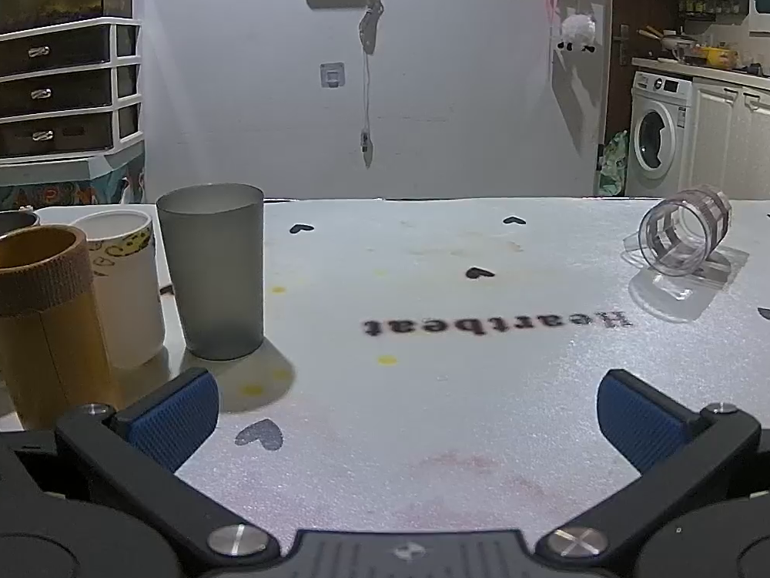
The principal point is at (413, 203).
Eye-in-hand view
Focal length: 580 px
Locate the white cup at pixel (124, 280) in 3D relative to the camera. Output x, y, z in centimetres, where the axes are x right, y down, z forward. -> (-17.9, 2.6, 33.2)
Compute the position of the grey tumbler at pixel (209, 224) relative to the camera in centimetres. Axis convention: x right, y down, z forward. -> (-12.3, -1.0, 34.5)
